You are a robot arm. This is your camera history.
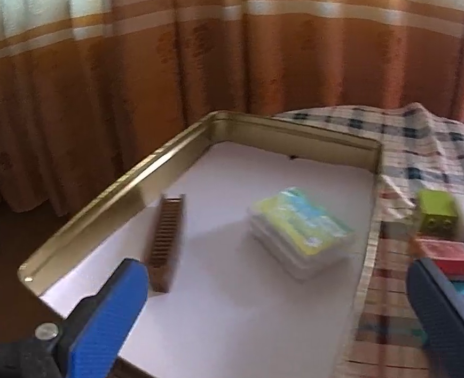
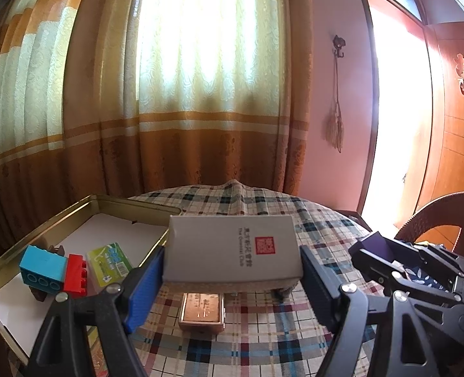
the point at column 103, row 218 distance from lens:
0.30 m
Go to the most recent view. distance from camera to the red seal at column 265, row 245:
0.11 m
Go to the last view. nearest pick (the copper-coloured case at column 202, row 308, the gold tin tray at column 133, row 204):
the copper-coloured case
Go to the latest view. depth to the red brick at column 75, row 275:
0.14 m
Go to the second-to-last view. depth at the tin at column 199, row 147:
0.37 m
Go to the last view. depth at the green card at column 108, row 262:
0.18 m
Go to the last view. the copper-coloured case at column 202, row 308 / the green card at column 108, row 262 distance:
0.12 m
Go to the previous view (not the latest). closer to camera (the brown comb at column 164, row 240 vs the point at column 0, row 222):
the brown comb at column 164, row 240
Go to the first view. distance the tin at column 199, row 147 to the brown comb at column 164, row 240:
0.15 m
